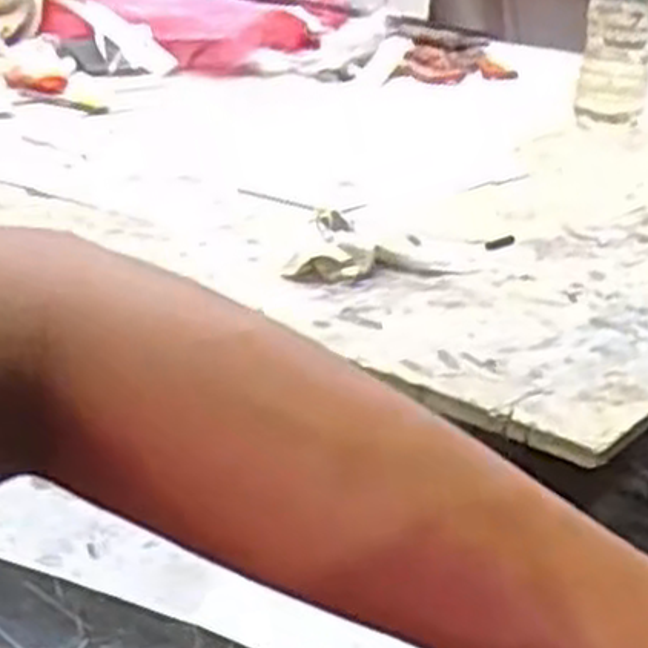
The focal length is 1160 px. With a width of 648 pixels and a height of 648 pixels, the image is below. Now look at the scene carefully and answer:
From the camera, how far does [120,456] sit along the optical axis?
310mm

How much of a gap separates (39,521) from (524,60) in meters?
1.274

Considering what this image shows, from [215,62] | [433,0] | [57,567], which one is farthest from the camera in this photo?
[433,0]

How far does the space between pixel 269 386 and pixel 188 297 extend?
0.124 ft

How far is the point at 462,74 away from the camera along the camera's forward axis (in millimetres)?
1554

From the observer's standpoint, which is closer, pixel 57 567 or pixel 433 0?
pixel 57 567

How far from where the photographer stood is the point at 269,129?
151.7cm

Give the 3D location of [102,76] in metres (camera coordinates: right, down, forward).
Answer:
(-0.268, -0.295, 1.450)

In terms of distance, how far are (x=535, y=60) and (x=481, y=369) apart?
1089mm

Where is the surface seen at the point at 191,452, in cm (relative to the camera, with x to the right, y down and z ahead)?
(-3.6, 3.5, 30.9)

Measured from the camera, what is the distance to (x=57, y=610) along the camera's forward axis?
52.4 centimetres

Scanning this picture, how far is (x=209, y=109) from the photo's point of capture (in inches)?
58.18

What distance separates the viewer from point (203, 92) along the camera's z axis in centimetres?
147.0

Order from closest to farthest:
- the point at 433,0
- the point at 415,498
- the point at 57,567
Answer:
the point at 415,498 → the point at 57,567 → the point at 433,0

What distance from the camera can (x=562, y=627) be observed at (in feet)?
1.015

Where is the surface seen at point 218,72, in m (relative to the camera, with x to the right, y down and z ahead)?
(-0.132, -0.309, 1.506)

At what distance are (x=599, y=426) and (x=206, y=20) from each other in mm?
1057

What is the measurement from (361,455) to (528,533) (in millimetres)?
53

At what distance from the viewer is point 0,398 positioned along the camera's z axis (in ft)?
0.980

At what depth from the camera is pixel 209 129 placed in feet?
4.856

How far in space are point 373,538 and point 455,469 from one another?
3.2cm

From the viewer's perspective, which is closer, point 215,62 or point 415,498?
point 415,498
